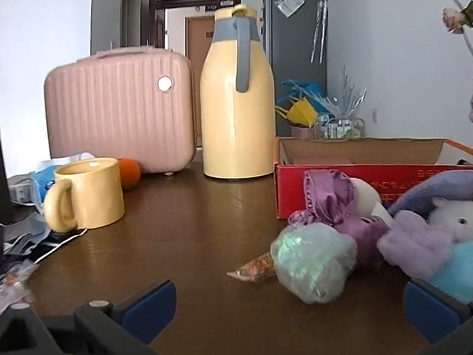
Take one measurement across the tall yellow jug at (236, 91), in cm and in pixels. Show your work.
Actual span ≈ 13.3 cm
Endpoints: (200, 93), (273, 90)
Span in the image = √((273 − 200)² + (93 − 90)²) = 73 px
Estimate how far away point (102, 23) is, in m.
2.595
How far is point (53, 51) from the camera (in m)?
2.323
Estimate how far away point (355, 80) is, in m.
2.447
